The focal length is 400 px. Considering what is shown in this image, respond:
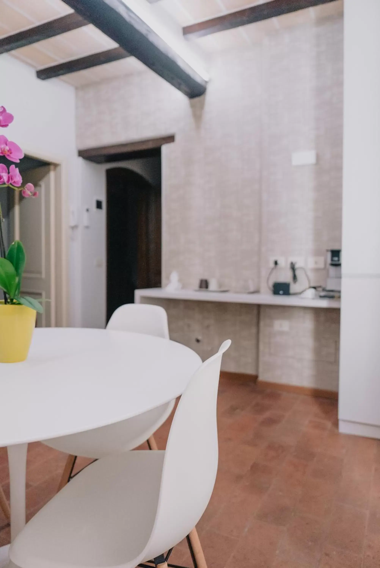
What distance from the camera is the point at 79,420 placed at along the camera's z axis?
0.78m

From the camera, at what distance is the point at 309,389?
10.9 feet

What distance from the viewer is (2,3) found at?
3.01 meters

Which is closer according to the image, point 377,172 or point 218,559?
point 218,559

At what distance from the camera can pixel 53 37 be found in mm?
3510

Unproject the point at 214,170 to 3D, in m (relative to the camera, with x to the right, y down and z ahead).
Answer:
(0.24, -1.09, 3.77)

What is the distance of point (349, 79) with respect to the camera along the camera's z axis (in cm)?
247

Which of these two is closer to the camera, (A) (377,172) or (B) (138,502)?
(B) (138,502)

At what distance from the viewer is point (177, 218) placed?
3998 mm

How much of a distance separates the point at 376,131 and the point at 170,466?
7.92 feet

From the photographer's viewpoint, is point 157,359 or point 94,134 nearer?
point 157,359

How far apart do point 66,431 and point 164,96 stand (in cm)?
389

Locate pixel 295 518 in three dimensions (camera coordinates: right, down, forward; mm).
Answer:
(452, 1006, 1694)

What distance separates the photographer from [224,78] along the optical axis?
3.67 meters

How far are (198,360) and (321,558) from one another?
35.9 inches

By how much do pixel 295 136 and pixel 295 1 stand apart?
0.94 metres

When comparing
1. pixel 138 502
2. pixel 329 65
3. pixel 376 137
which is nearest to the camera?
pixel 138 502

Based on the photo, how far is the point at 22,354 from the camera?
1.22 metres

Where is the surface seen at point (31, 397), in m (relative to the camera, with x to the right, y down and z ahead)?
(-0.36, 0.26, 0.90)

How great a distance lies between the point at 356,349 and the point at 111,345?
1740mm

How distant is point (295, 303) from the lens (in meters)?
2.91

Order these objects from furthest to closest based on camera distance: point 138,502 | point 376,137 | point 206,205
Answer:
point 206,205, point 376,137, point 138,502

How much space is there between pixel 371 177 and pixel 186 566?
2.27 meters
